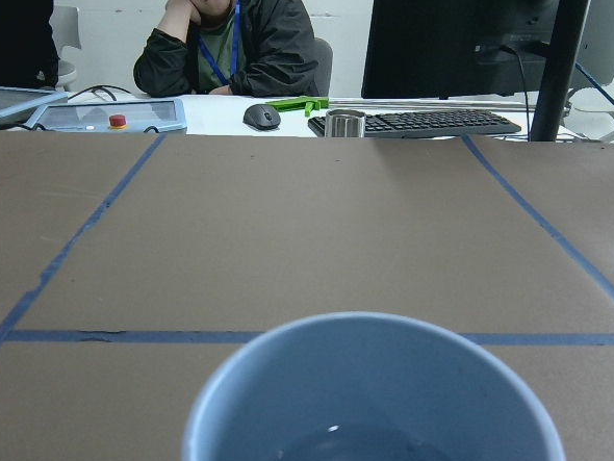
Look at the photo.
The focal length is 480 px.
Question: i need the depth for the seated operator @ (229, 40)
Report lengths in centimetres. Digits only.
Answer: 134.5

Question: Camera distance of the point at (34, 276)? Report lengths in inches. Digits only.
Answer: 13.4

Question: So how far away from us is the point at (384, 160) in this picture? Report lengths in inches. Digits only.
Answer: 22.8

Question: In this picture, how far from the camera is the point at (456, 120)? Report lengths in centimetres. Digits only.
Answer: 107.0

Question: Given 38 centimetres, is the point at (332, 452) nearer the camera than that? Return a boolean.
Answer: True

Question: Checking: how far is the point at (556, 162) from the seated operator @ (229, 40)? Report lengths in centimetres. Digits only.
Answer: 102.3

